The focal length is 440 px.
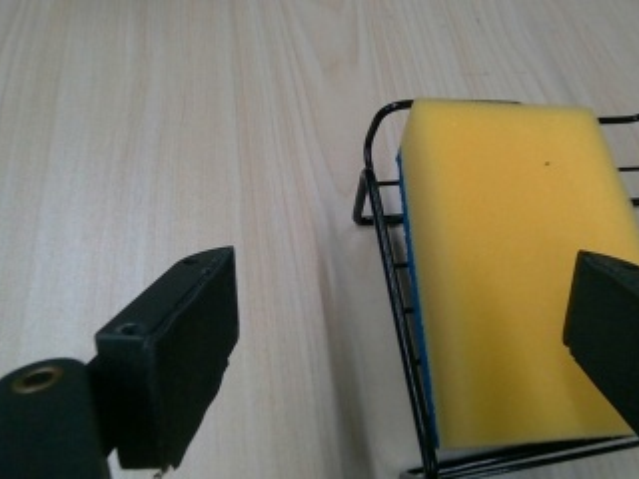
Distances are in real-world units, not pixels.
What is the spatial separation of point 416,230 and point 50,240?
0.150 metres

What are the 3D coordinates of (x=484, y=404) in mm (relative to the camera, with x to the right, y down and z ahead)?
(44, 44, 113)

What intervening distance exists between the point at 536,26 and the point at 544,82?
5.3 centimetres

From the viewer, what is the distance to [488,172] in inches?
5.53

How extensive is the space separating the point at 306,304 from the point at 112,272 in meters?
0.080

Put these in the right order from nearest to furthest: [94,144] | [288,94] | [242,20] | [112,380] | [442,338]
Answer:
[112,380], [442,338], [94,144], [288,94], [242,20]

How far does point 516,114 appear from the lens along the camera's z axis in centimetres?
15.2

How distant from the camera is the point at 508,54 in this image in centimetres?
26.2

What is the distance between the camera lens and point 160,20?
0.826 ft

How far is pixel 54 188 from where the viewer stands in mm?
200

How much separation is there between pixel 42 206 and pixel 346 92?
0.505 ft

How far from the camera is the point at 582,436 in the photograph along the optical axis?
0.105m

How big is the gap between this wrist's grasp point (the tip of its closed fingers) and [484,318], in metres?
0.034

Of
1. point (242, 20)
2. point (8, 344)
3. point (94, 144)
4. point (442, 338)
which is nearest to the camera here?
point (442, 338)

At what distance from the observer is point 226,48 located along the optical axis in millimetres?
246

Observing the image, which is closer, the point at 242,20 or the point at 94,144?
the point at 94,144

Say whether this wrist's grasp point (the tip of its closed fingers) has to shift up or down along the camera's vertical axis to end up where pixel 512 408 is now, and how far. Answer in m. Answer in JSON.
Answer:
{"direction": "down", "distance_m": 0.039}

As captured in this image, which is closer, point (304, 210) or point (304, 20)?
point (304, 210)

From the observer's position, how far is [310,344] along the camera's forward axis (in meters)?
0.175

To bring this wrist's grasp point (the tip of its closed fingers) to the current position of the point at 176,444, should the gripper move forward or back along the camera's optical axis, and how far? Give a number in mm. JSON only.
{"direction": "back", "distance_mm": 40}

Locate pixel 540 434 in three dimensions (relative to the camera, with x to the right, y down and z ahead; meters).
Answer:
(0.059, 0.052, 0.110)

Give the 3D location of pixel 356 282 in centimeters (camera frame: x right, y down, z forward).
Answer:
(1.6, 1.9, 18.8)

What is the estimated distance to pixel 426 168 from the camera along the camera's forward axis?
143 millimetres

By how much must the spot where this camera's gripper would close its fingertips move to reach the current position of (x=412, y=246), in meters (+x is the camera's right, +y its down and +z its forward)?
(0.013, -0.004, 0.037)

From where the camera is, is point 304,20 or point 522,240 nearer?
point 522,240

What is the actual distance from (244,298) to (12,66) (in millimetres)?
170

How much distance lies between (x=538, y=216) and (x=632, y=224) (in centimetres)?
3.4
